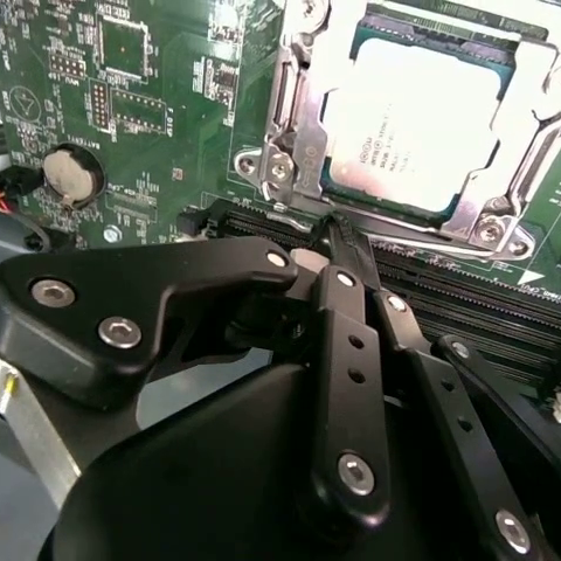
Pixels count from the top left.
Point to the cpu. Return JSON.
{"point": [426, 116]}
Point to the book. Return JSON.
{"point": null}
